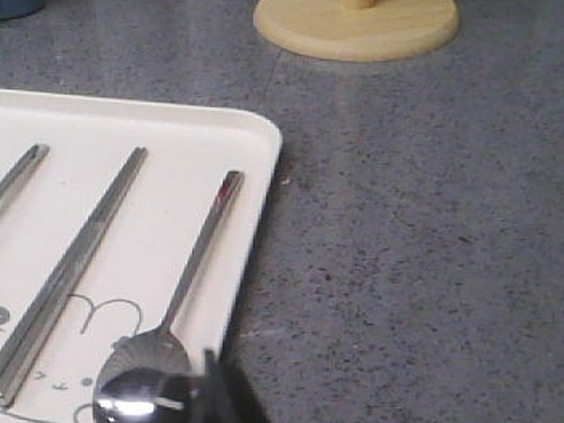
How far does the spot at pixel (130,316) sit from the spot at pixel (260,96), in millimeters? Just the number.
211
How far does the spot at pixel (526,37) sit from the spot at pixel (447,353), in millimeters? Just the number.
327
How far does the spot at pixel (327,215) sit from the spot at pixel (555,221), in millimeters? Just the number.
108
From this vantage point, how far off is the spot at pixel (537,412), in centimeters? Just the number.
30.5
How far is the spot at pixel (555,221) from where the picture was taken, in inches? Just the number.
15.8
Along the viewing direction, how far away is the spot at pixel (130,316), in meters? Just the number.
0.336
